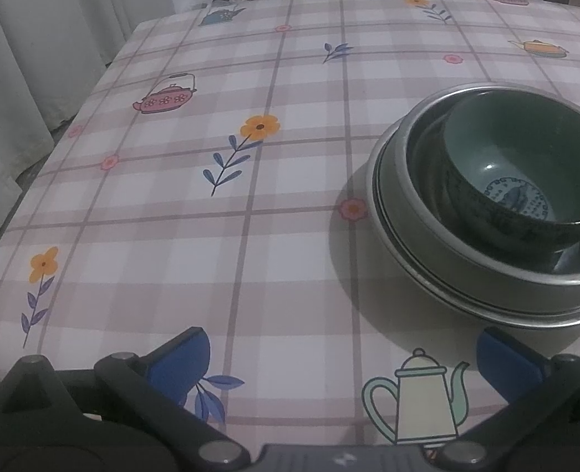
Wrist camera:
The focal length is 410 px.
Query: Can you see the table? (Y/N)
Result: Y.
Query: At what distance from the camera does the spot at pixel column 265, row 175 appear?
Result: 32.0 cm.
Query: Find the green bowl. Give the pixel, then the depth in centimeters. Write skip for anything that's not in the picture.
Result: column 534, row 172, 24.8 cm
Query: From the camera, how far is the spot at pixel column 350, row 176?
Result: 30.5 cm.
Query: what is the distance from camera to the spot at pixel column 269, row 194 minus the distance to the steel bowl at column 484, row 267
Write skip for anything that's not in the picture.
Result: 12.6 cm.
